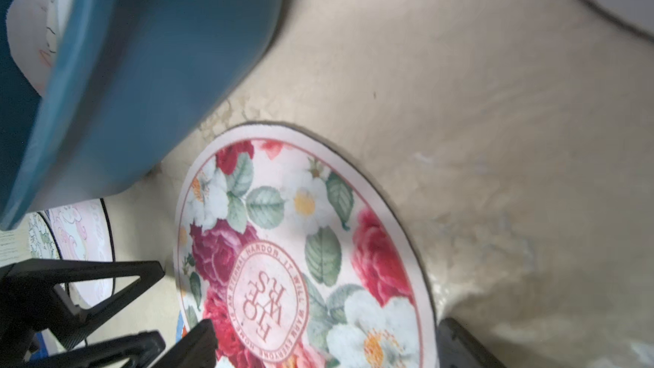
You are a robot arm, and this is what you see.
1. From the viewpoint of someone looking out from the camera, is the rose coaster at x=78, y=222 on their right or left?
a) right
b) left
b
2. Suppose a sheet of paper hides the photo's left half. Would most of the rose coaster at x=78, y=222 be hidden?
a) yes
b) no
a
